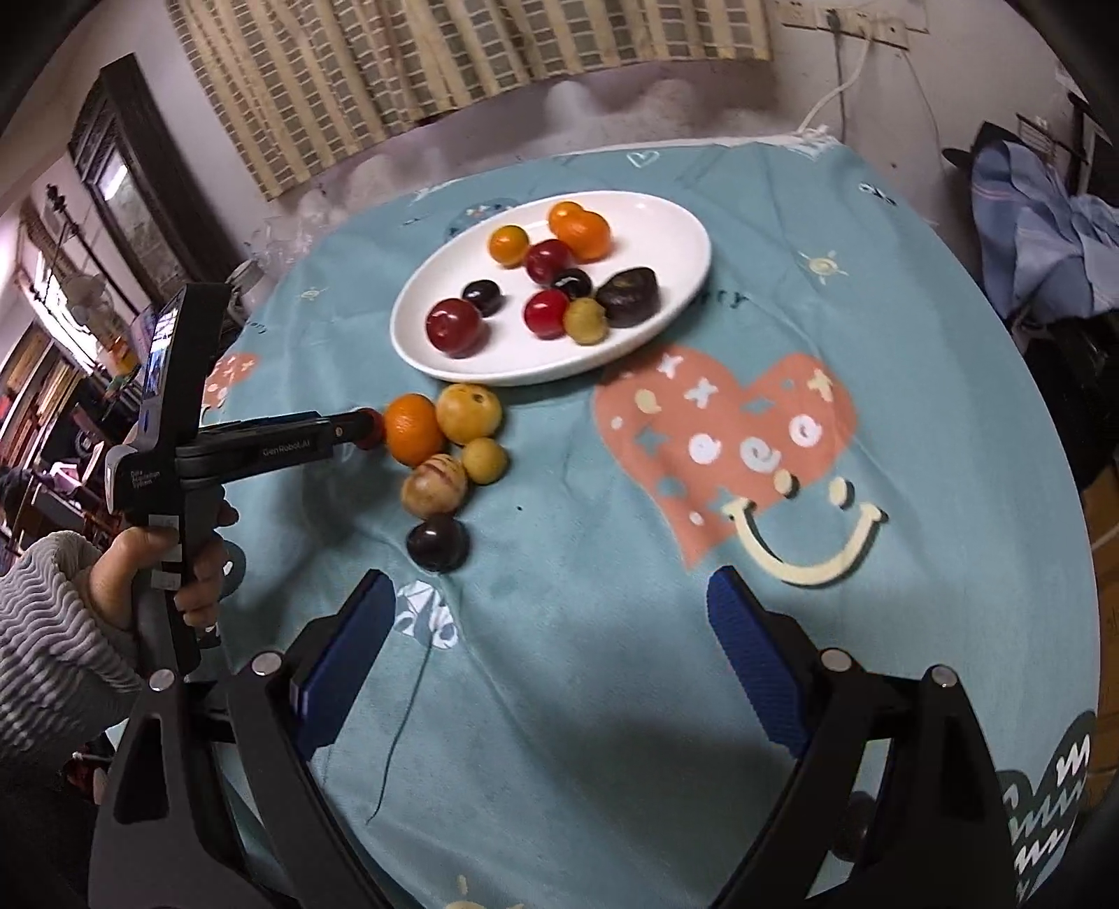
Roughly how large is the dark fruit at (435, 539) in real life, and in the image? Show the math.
Real span ≈ 3.0 cm
Edge pixels: (426, 520), (452, 571)
Span in the image = √((452 - 426)² + (571 - 520)²) = 57 px
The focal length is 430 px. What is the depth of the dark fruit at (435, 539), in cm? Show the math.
Distance = focal length · real span / span in the image = 430 · 3.0 / 57 = 22.6 cm
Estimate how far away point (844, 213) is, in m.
0.28
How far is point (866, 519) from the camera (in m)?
0.16
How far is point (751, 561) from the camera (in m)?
0.18
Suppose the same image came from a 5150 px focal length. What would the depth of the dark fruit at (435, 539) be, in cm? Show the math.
Distance = focal length · real span / span in the image = 5150 · 3.0 / 57 = 271.1 cm
